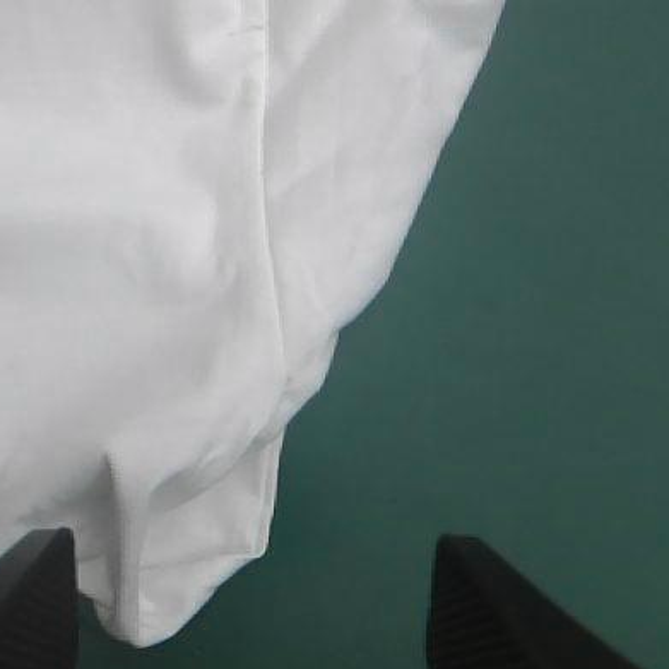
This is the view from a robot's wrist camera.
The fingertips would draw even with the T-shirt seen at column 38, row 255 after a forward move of 140 mm.
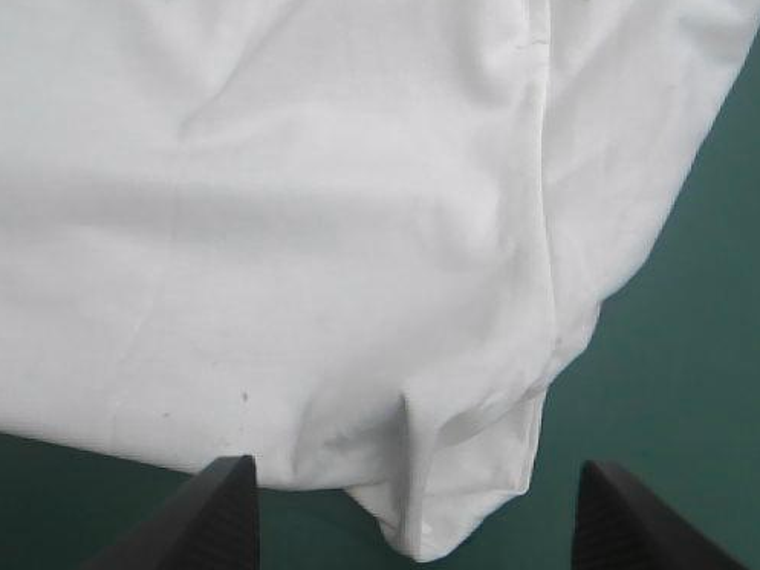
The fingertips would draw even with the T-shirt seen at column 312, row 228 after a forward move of 154 mm.
